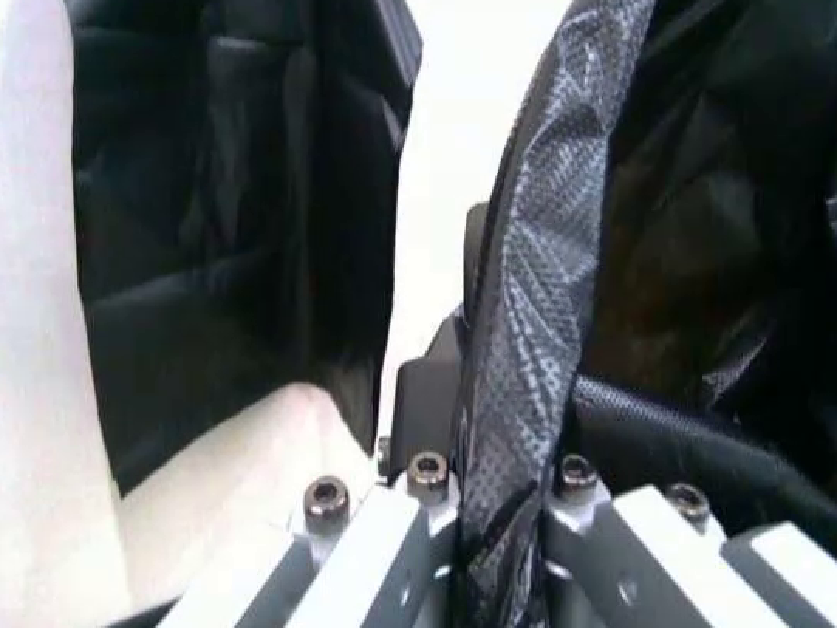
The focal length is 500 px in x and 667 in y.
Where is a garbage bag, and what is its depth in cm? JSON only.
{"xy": [242, 99], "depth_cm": 38.1}
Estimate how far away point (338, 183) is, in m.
0.422
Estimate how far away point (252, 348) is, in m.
0.455
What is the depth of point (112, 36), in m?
0.290
